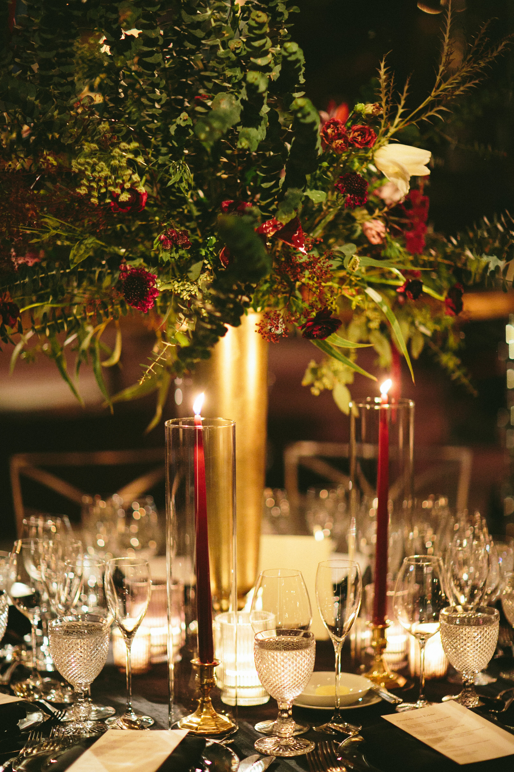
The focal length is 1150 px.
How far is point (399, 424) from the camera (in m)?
1.773
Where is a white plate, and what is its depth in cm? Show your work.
Location: (353, 706)
Edge pixels: (293, 704), (379, 700)
Size in the image = sqrt((379 - 293)**2 + (704 - 700)**2) = 86 px
Real size ~ 11.7 cm
Depth = focal length * real size / size in the image = 1150 * 11.7 / 86 = 156.5 cm
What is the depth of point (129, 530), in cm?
224.7
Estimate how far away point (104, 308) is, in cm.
160.7
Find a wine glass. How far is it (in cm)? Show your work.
Location: (337, 620)
Edge pixels: (337, 560), (337, 732)
Size in the image = 732 - 560 = 172 px
Real size ~ 22.7 cm
Depth = focal length * real size / size in the image = 1150 * 22.7 / 172 = 151.8 cm
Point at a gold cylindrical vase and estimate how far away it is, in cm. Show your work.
Location: (250, 415)
Edge pixels: (243, 318), (250, 589)
Size in the image = sqrt((250 - 243)**2 + (589 - 318)**2) = 271 px
Real size ~ 42.1 cm
Depth = focal length * real size / size in the image = 1150 * 42.1 / 271 = 178.7 cm
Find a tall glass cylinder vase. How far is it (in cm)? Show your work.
Location: (196, 557)
Edge pixels: (198, 416), (198, 733)
Size in the image = 733 - 416 = 317 px
Real size ~ 41.5 cm
Depth = focal length * real size / size in the image = 1150 * 41.5 / 317 = 150.6 cm
